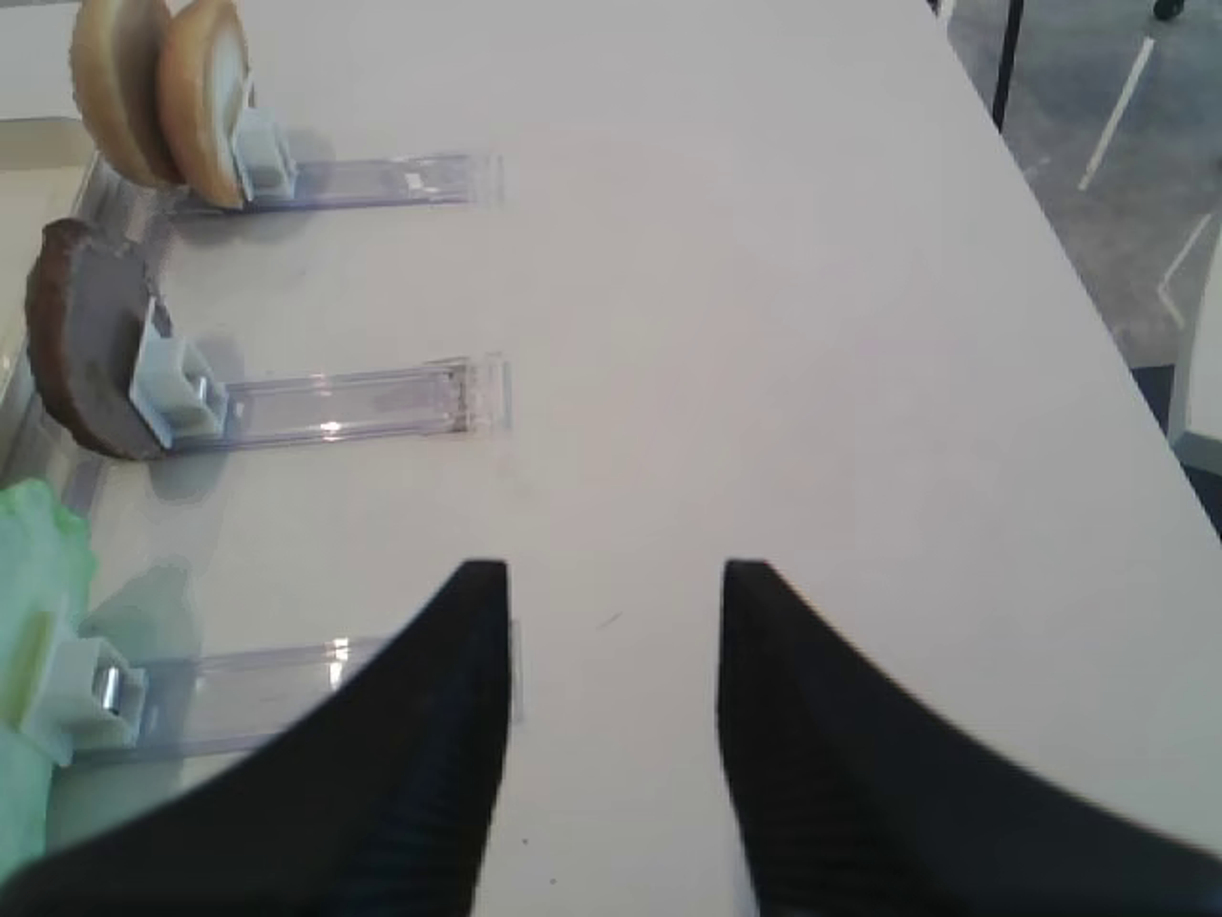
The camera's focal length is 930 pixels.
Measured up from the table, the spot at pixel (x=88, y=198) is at 1.5 cm.
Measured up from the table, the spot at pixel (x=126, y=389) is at 4.3 cm.
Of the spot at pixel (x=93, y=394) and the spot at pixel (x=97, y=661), the spot at pixel (x=93, y=394) is higher.
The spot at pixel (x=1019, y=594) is 0.0 cm above the table.
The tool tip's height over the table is 20.1 cm.
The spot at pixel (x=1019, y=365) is 0.0 cm above the table.
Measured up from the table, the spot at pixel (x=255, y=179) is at 1.9 cm.
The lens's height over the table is 31.4 cm.
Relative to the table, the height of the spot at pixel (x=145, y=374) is 4.2 cm.
